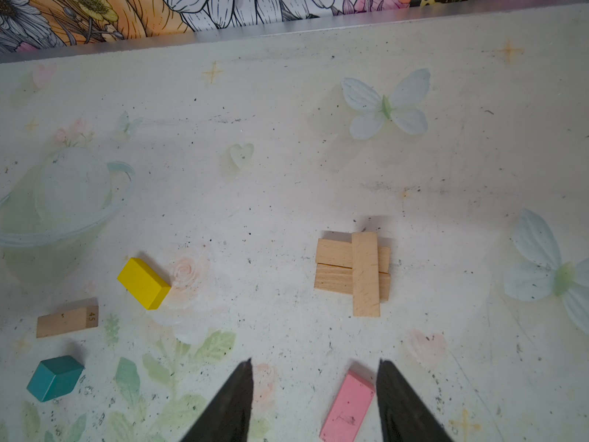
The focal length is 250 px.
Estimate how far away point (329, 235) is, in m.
0.278
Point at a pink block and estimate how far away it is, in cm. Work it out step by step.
Position in the image: (346, 409)
Opposite edges: (333, 404), (363, 418)
Apparent size = sqrt((363 - 333)^2 + (418 - 404)^2) = 33 px
Real size: about 3.0 cm
Distance from the camera = focal length * real size / apparent size = 250 * 3.0 / 33 = 22.7 cm
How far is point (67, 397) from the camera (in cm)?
30.2
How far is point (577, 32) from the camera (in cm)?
27.2
